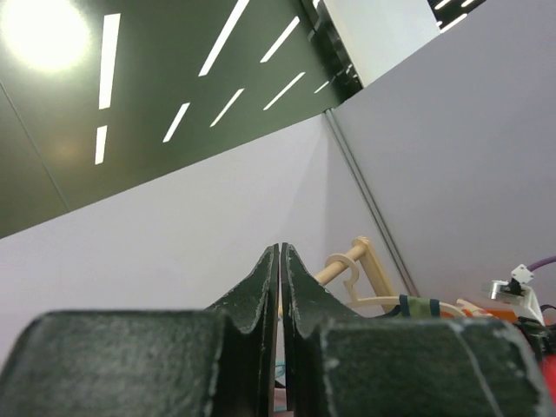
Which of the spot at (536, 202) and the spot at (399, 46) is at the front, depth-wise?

spot at (536, 202)

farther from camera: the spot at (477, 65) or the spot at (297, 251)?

spot at (297, 251)

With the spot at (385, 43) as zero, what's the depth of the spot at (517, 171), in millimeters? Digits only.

-2015

